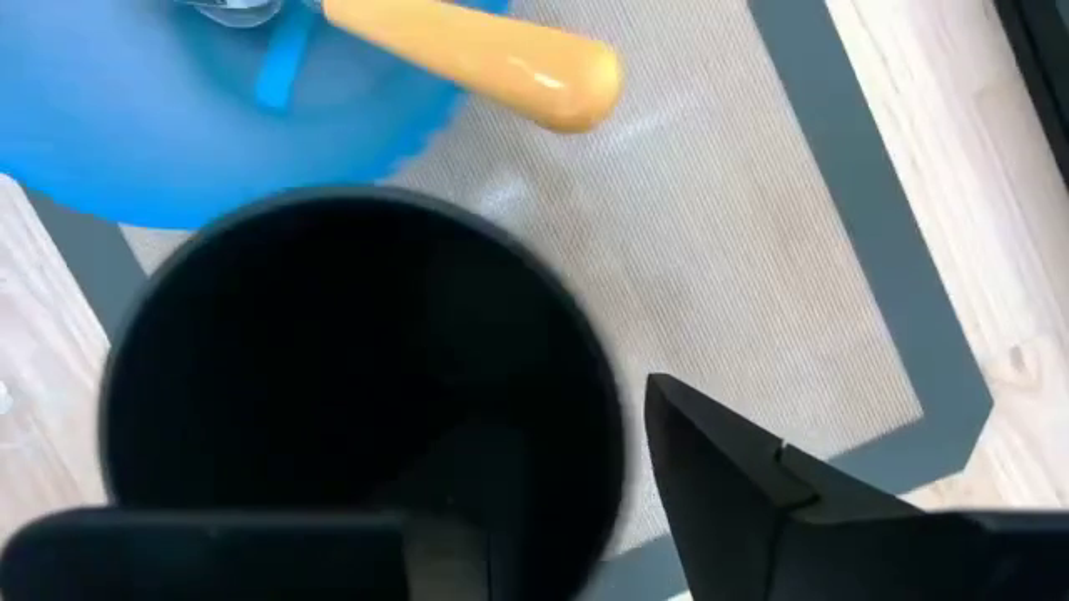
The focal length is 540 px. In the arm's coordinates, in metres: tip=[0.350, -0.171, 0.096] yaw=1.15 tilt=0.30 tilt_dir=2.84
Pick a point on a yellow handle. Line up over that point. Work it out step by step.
Yellow handle: pixel (543, 69)
Going straight down, the gripper lands at: (575, 338)
Offset right in the picture: about -0.009 m
Offset up in the picture: about 0.063 m
Picture right, in the arm's axes = (cos(yaw), sin(yaw)) = (cos(1.15), sin(1.15)) = (0.408, 0.913)
Picture up, in the arm's axes = (-sin(yaw), cos(yaw)) = (-0.913, 0.408)
Move = offset right * picture right + offset up * picture up = -0.009 * (0.408, 0.913) + 0.063 * (-0.913, 0.408) = (-0.061, 0.017) m
New position = tip + move = (0.350, -0.171) + (-0.061, 0.017) = (0.289, -0.154) m
Distance to move = sqrt((-0.061)^2 + 0.017^2) = 0.063 m
Lined up before the move (within 0.02 m)? 0.063 >= 0.02, so no
